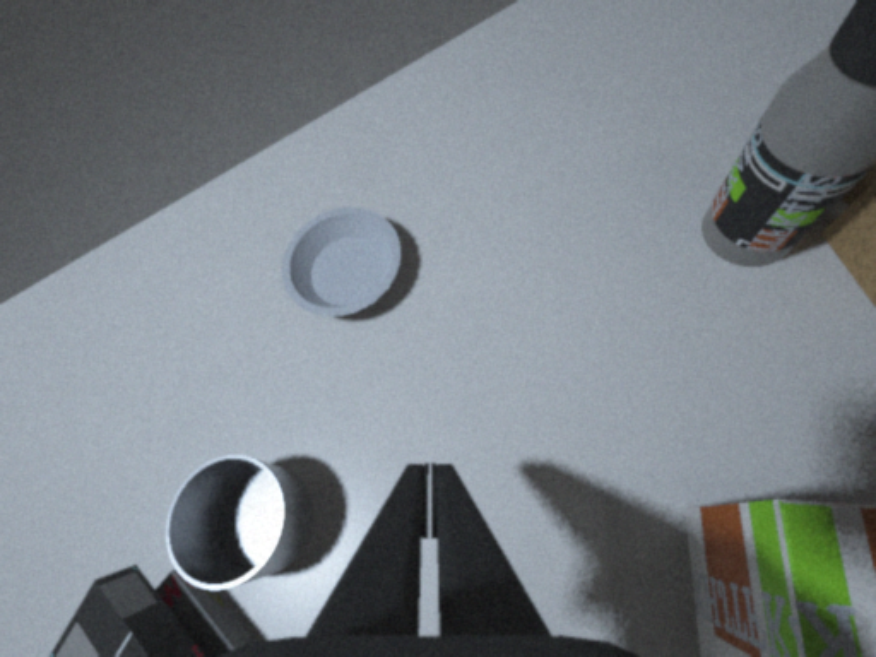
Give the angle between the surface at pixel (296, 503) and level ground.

87 deg

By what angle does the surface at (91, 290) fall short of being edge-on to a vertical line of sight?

90 deg

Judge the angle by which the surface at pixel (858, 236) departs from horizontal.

90 deg

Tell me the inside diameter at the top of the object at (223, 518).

1.9 inches

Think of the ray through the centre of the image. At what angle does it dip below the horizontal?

67 deg

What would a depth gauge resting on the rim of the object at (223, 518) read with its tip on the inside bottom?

1.3 inches

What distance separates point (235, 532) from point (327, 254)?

5.9 inches

